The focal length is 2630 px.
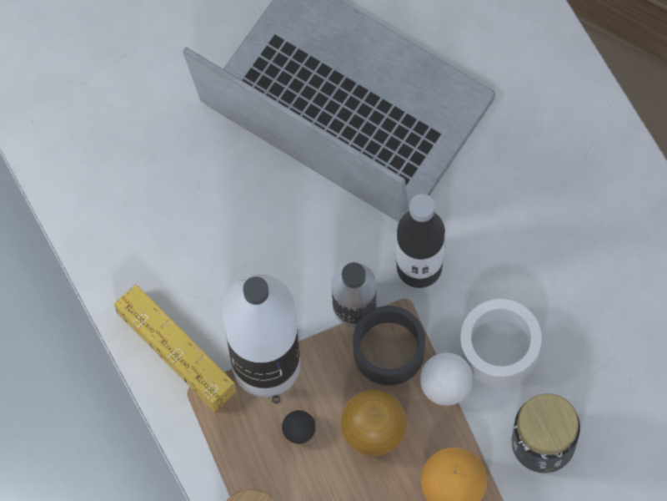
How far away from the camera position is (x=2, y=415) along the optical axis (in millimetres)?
3980

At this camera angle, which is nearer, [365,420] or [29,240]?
[365,420]

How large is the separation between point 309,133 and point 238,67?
0.846 feet

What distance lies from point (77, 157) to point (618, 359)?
75.5 centimetres

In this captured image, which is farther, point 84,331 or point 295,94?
point 84,331

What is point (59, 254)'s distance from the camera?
11.218 ft

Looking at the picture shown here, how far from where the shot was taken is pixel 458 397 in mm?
3299

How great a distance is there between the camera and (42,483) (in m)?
3.945

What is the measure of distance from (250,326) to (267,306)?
0.035 m

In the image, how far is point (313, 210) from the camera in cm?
343.3

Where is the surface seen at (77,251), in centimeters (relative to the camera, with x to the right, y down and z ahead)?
(-33.3, 0.2, 342.0)

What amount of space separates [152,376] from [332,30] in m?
0.527

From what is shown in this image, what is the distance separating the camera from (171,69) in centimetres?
350.1

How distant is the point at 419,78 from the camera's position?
11.410 ft

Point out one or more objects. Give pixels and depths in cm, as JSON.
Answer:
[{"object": "jar", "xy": [545, 433], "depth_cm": 322.9}]

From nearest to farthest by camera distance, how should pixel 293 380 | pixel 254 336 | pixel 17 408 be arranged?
pixel 254 336 → pixel 293 380 → pixel 17 408

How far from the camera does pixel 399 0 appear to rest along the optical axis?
352.8cm

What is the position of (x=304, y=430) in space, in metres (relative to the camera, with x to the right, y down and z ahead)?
(-0.036, 0.225, 3.296)
